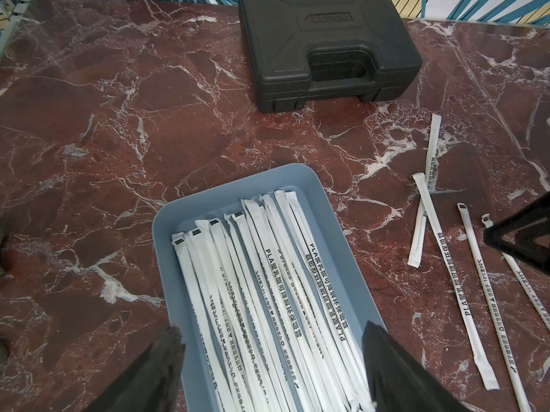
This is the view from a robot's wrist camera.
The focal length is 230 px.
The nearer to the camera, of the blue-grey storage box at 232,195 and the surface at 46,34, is the blue-grey storage box at 232,195.
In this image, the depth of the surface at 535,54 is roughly 43.9 centimetres.
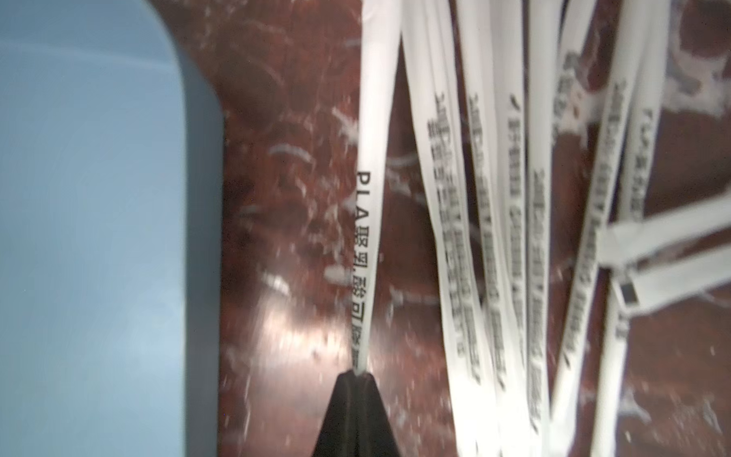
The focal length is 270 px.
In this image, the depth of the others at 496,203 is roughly 11.3 centimetres.
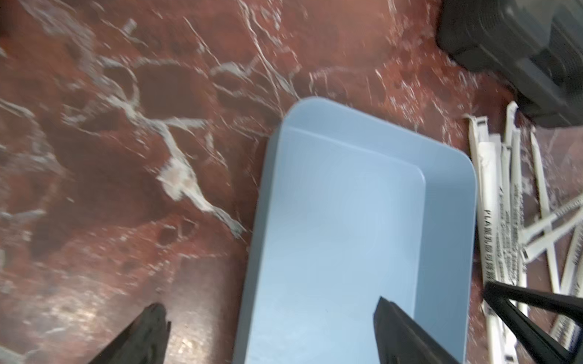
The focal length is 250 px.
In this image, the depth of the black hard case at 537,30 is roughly 22.8 centimetres.
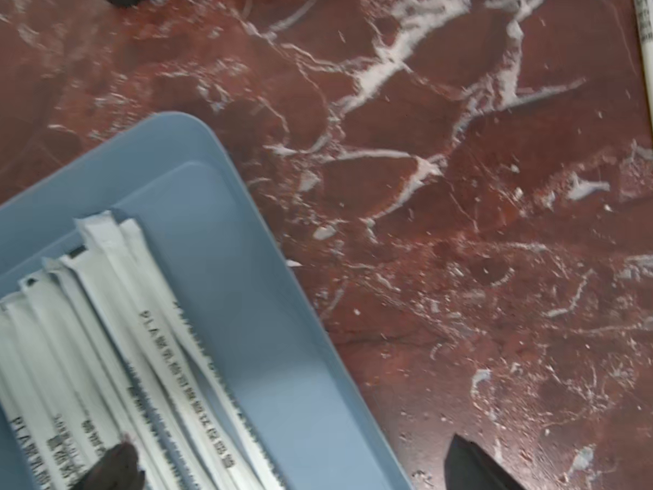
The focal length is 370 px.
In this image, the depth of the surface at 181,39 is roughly 23.6 centimetres.
